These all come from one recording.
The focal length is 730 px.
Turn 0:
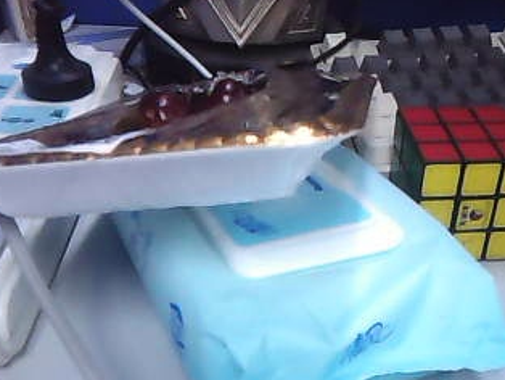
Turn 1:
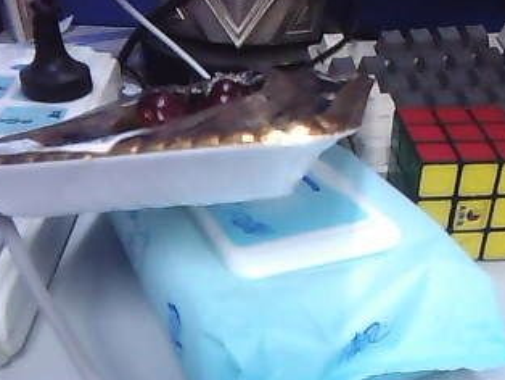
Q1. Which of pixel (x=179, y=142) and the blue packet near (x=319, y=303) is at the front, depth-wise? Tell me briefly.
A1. Pixel (x=179, y=142) is nearer.

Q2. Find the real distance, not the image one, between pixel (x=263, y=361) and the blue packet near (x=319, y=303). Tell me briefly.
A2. Roughly 2.9 centimeters in a straight line.

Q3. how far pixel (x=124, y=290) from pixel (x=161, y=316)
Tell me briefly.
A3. Close to 5.6 centimeters.

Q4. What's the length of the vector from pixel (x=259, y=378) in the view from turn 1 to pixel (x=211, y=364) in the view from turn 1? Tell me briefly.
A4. They're about 1.8 centimeters apart.

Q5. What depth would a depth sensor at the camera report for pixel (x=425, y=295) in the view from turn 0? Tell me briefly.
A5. Depth: 25.3 centimeters.

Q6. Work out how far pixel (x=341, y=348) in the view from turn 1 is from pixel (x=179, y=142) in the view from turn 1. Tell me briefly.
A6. The distance is about 8.6 centimeters.

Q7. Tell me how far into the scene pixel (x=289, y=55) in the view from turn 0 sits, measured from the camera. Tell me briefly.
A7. I'd estimate 49.5 centimeters.

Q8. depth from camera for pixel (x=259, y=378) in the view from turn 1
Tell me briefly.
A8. About 23.2 centimeters from the camera.

